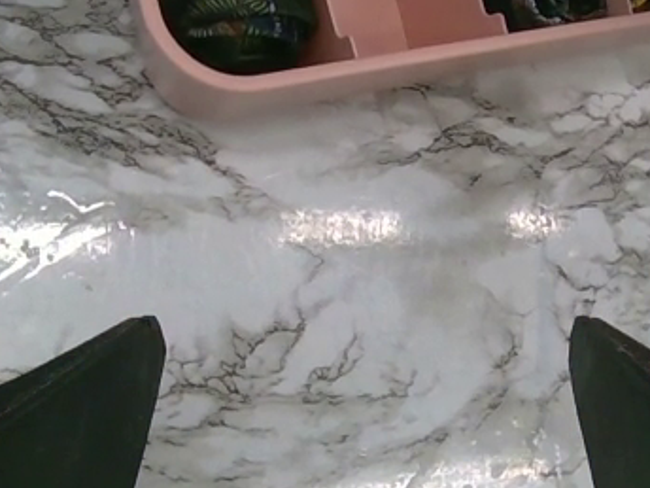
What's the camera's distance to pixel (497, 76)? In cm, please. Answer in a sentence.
I'd estimate 34.8 cm.
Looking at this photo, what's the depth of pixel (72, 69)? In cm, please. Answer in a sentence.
The camera is 29.3 cm from pixel (72, 69).
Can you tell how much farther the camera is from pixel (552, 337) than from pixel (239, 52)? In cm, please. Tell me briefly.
9.4 cm behind.
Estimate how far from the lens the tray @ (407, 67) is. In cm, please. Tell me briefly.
Roughly 24.1 cm.
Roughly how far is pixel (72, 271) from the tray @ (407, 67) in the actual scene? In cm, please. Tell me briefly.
roughly 14.7 cm
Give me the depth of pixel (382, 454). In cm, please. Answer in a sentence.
The camera is 31.8 cm from pixel (382, 454).
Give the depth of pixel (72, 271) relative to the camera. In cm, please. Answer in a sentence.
Its depth is about 28.8 cm.
